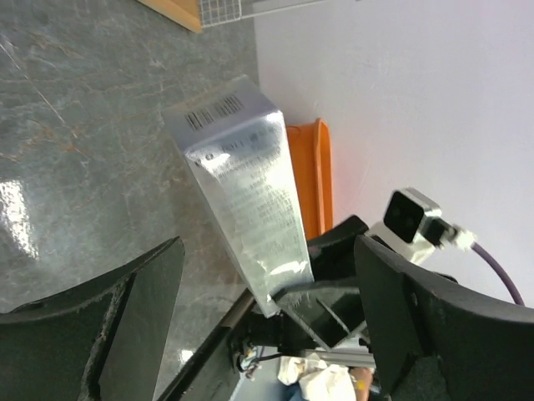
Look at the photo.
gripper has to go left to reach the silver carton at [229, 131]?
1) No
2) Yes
2
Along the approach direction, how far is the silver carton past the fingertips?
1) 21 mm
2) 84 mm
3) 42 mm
1
